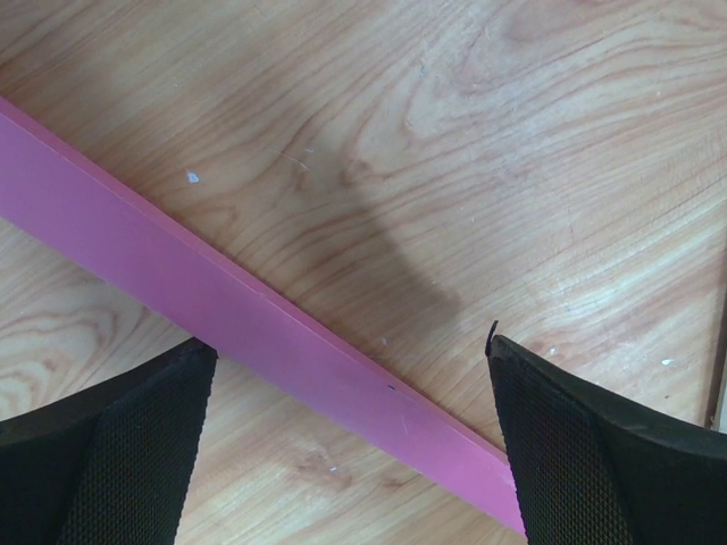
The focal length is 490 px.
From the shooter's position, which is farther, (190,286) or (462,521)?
(462,521)

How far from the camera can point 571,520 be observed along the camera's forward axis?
8.9 centimetres

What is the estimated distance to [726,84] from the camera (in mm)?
144

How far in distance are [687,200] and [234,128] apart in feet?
0.466

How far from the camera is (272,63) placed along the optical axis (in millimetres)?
119

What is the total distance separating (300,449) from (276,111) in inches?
4.62

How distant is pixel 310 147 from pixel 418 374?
0.283ft

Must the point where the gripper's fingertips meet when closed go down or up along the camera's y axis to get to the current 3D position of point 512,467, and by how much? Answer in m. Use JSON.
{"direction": "down", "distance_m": 0.028}

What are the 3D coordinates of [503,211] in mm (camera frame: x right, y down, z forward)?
(42, -18, 149)

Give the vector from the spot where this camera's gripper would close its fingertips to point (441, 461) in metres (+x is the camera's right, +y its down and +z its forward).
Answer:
(0.032, 0.045, 0.018)

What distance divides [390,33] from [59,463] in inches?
4.46

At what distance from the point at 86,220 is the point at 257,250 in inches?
1.73

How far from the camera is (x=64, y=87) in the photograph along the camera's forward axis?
11.3 cm

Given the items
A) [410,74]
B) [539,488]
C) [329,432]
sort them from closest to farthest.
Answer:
[539,488] < [410,74] < [329,432]

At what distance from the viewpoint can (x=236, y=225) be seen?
135 mm

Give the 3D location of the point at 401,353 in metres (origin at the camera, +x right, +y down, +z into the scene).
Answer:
(0.013, 0.027, 0.165)

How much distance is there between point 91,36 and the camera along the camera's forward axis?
0.109 meters

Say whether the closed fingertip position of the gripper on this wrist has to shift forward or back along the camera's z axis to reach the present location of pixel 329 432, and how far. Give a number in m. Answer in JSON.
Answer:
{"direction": "forward", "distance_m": 0.026}

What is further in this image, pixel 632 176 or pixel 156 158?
pixel 632 176

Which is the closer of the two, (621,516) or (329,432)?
(621,516)

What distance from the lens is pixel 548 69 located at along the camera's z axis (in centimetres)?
13.3

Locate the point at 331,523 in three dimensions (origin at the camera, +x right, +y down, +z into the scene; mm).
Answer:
(-13, 103, 198)

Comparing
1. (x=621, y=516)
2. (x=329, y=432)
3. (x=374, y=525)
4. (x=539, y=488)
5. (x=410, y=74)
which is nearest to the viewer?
(x=621, y=516)

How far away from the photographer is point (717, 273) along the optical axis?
17.5 cm

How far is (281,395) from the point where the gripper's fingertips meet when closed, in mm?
35

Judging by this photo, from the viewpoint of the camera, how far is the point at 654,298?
0.175 m
